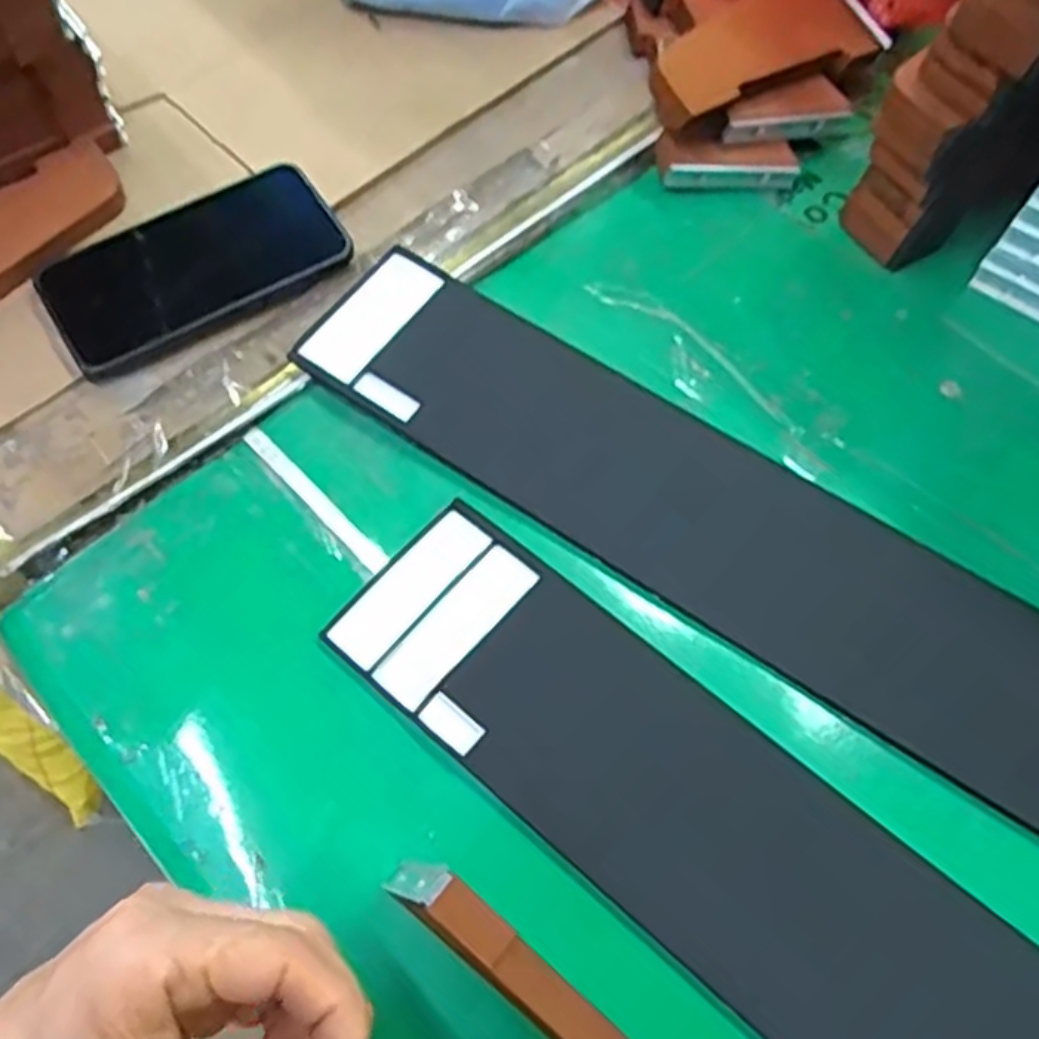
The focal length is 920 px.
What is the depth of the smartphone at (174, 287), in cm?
49.9
